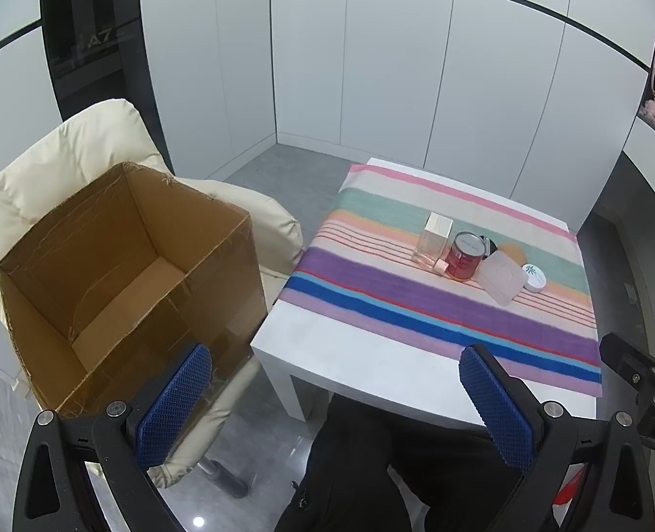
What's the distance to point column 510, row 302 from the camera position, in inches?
16.8 inches
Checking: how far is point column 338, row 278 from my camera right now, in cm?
45.4 centimetres
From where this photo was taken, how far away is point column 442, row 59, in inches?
38.0 inches
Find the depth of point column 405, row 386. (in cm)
34.5 centimetres
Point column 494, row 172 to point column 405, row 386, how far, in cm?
125.7 centimetres
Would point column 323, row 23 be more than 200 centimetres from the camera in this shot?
Nope
